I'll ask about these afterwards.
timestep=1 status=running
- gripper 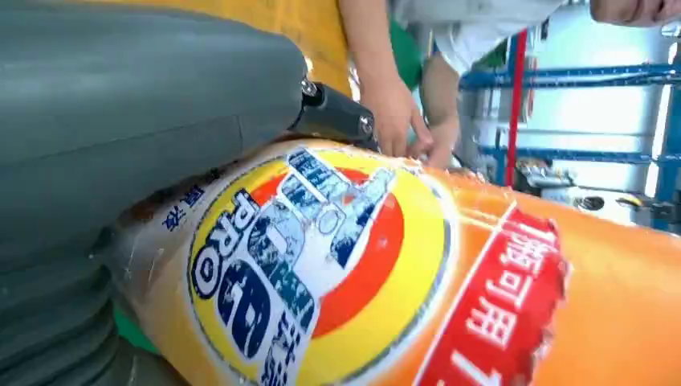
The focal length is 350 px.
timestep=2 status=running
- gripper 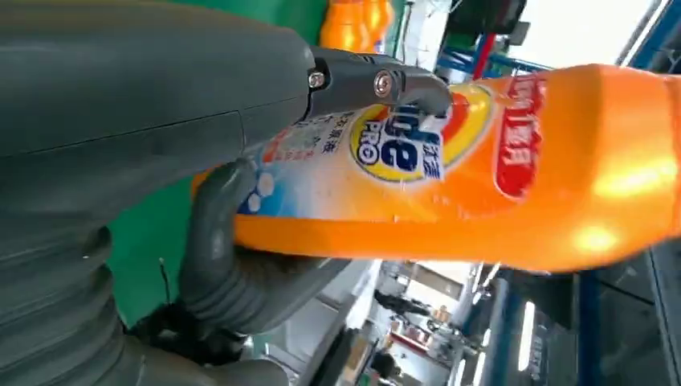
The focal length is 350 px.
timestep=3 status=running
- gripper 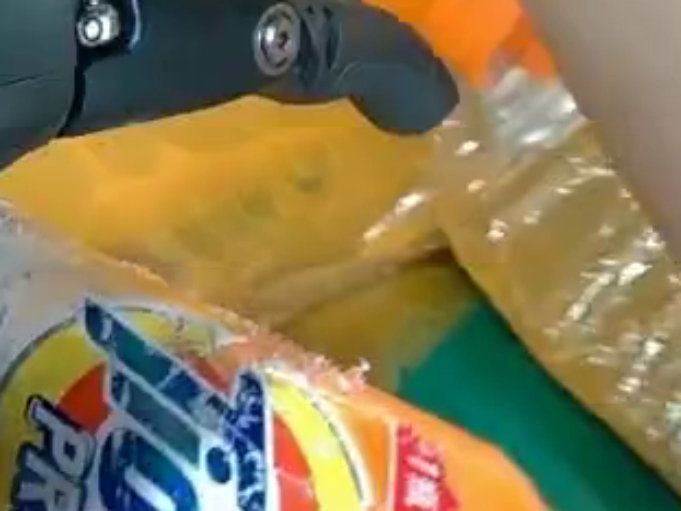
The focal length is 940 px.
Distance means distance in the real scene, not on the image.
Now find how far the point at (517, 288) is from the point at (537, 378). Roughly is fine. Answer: 1 inch.
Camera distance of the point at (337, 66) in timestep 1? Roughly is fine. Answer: 19 inches.
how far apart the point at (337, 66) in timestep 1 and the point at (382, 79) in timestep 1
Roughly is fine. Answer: 3 inches.
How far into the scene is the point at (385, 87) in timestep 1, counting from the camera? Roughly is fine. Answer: 18 inches.
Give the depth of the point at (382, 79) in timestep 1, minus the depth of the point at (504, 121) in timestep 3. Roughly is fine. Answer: 7 inches.
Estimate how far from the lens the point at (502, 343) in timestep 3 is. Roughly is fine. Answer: 10 inches.
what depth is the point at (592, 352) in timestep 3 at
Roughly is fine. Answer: 10 inches.
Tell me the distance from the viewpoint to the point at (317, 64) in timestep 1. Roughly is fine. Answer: 18 inches.
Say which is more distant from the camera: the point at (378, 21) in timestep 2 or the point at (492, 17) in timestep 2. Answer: The point at (492, 17) in timestep 2.
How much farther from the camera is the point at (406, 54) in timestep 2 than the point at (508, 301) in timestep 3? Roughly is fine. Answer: 25 inches.
